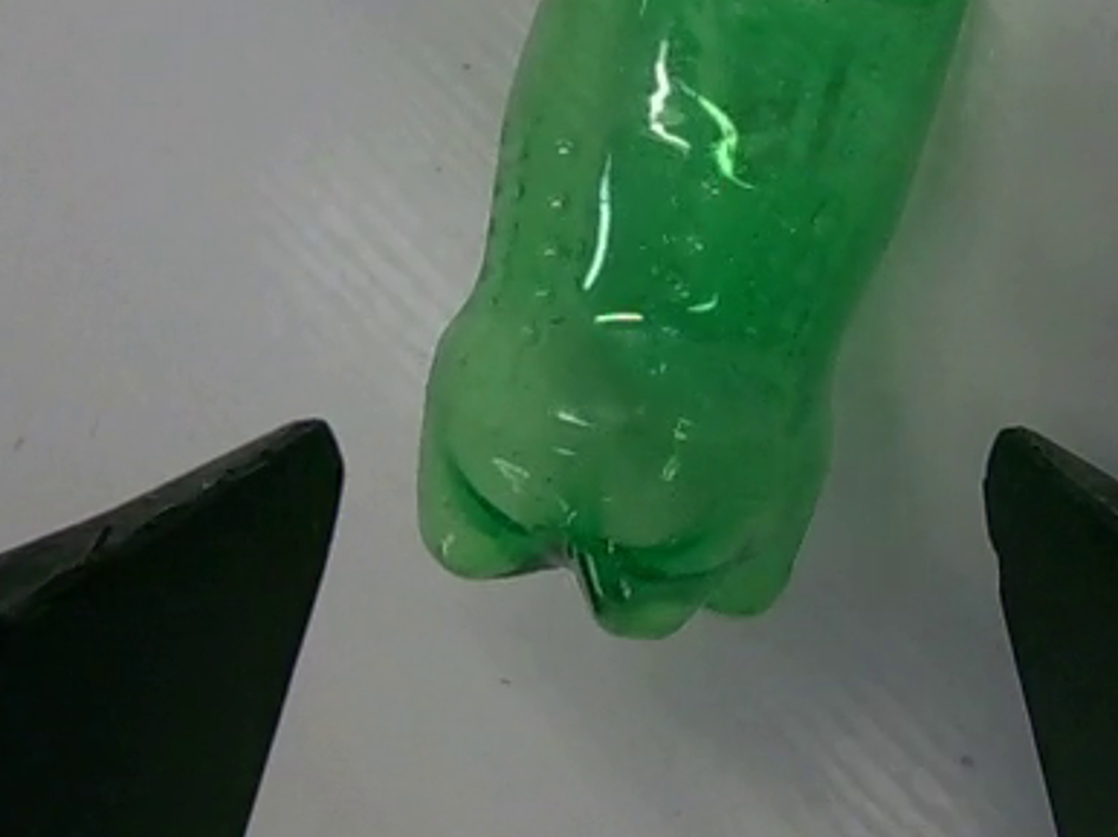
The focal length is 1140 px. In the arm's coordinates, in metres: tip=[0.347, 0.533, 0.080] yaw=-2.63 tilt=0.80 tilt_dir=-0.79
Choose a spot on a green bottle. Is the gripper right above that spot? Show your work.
Green bottle: pixel (737, 56)
Going straight down, the gripper lands at: (665, 445)
Offset right in the image ≈ 0.007 m
Offset up in the image ≈ 0.052 m
Image right, in the arm's axes = (cos(yaw), sin(yaw)) = (cos(-2.63), sin(-2.63)) = (-0.872, -0.490)
Image up, in the arm's axes = (-sin(yaw), cos(yaw)) = (0.490, -0.872)
Move = offset right * image right + offset up * image up = 0.007 * (-0.872, -0.490) + 0.052 * (0.490, -0.872) = (0.019, -0.049) m
Goal = tip + move = (0.347, 0.533) + (0.019, -0.049) = (0.366, 0.484) m
Distance to move = sqrt(0.019^2 + (-0.049)^2) = 0.053 m
Lined up (within 0.02 m)? 0.053 >= 0.02, so no
